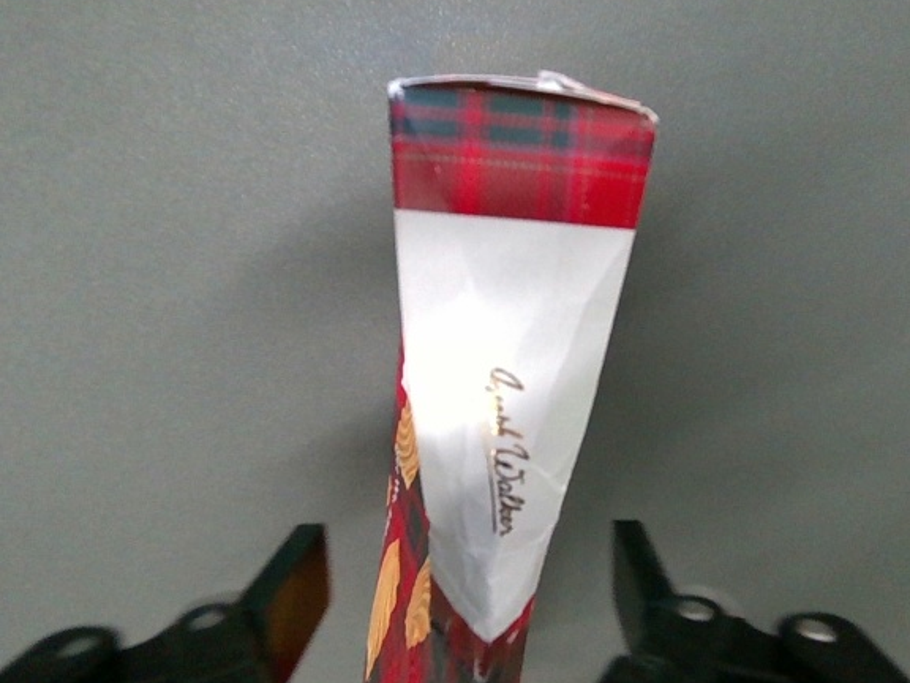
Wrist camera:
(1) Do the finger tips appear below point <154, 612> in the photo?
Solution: no
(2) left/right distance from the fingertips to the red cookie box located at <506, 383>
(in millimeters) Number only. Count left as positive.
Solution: -11
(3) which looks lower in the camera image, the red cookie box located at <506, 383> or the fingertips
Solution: the fingertips
